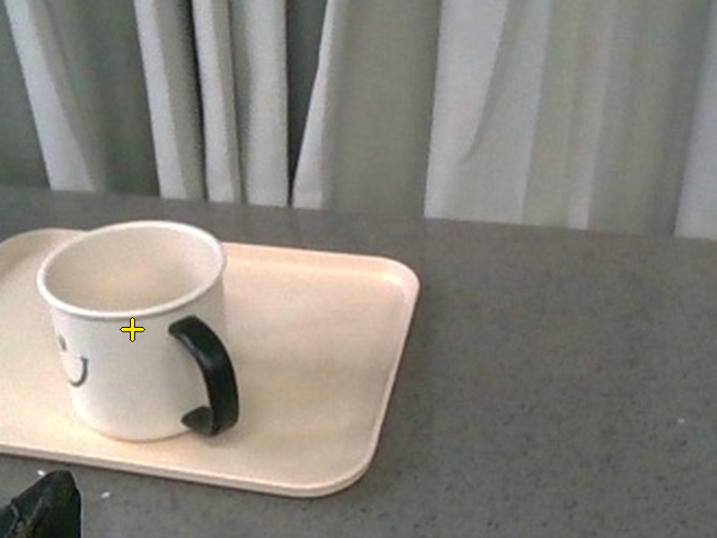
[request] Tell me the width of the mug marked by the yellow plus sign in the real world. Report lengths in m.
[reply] 0.083 meters
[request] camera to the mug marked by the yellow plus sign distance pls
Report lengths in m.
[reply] 0.421 meters
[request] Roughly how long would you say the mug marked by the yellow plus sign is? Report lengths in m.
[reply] 0.122 meters
